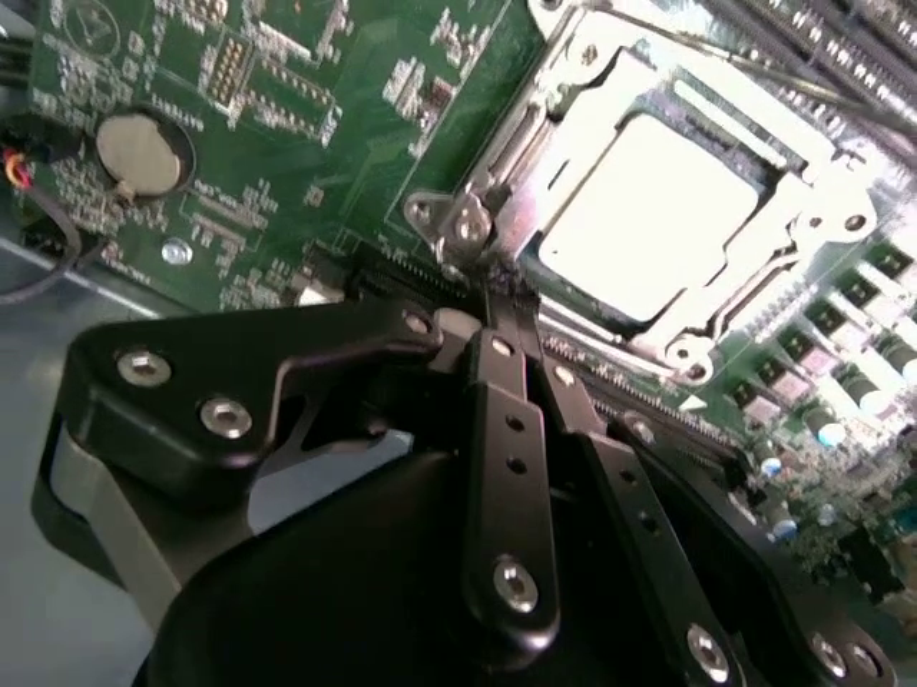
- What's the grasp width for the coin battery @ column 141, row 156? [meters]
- about 0.022 meters
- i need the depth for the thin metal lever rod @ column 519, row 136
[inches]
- about 5.1 inches
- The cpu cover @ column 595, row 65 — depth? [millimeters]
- about 120 millimeters
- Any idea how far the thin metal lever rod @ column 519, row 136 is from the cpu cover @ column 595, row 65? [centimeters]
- about 2.2 centimeters
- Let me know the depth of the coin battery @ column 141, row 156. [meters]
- about 0.136 meters
